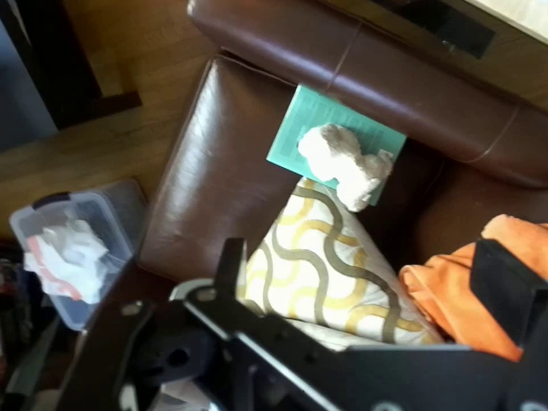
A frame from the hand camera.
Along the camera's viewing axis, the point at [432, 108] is 63.5 cm out.
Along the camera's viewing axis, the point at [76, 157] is 138.1 cm out.
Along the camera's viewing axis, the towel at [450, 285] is 67.7 cm out.
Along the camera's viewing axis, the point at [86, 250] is 114.8 cm out.
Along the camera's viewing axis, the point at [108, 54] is 124.5 cm out.
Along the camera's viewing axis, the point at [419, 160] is 87.0 cm out.
